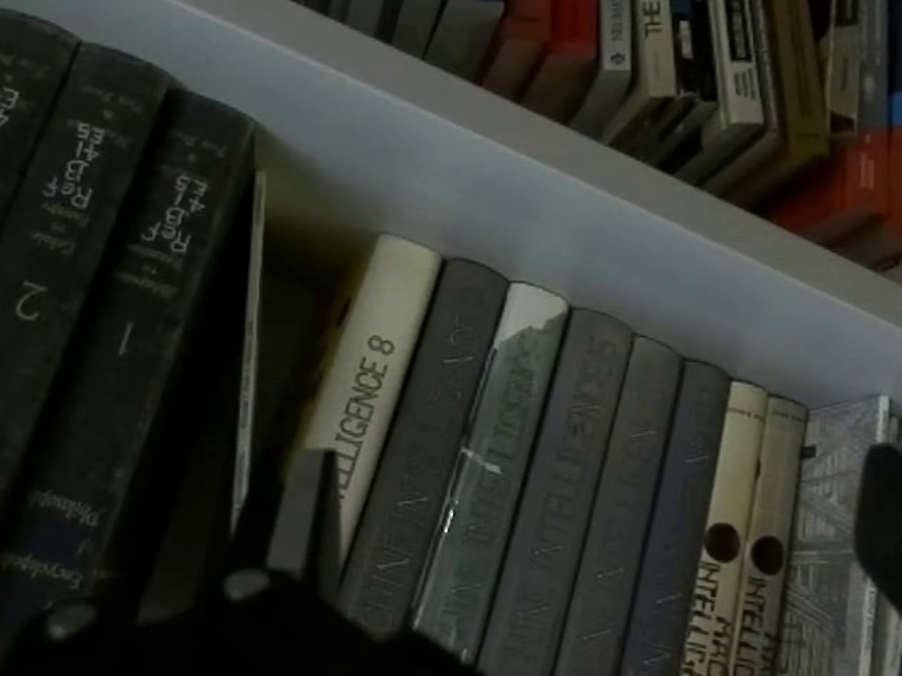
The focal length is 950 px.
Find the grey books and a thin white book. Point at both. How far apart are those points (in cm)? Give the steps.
Grey books: pixel (595, 409), depth ≈ 55.7 cm
Thin white book: pixel (388, 338), depth ≈ 54.4 cm
Gap across the image ≈ 12.8 cm
Depth gap = 55.7 − 54.4 = 1.3 cm
Distance = √(gap across the image² + depth gap²) = √(12.8² + 1.3²) = 12.9 cm
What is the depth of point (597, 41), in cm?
67.5
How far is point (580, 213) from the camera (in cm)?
47.4
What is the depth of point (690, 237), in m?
0.460
